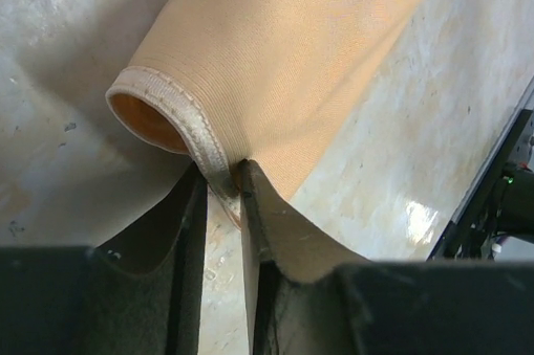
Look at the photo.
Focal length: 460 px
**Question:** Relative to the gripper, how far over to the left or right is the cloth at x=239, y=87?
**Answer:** 0.5 cm right.

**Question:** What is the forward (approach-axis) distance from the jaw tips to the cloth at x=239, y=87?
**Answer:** 0.8 cm ahead.

